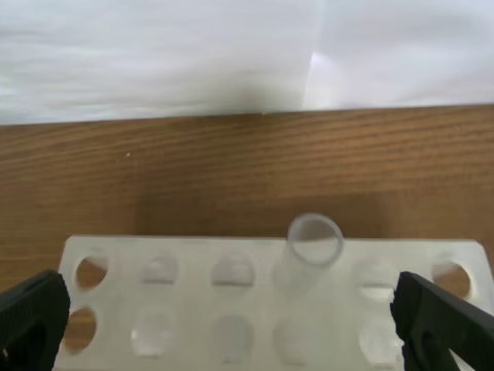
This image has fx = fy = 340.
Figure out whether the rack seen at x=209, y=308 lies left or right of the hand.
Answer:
left
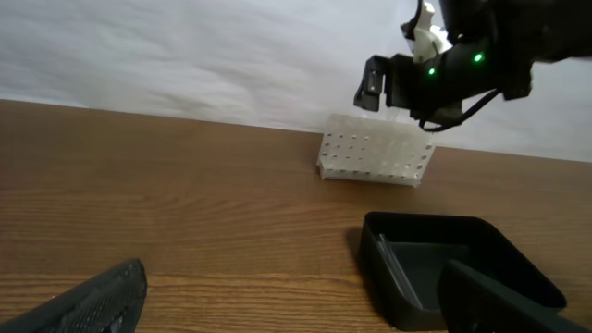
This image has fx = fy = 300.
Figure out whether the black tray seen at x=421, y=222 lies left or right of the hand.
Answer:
right
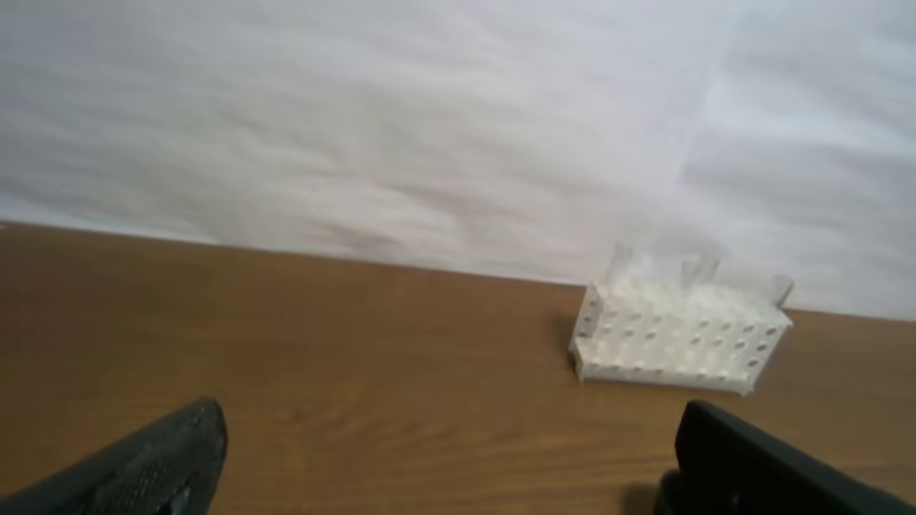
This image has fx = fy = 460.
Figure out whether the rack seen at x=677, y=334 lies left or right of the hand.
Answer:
right
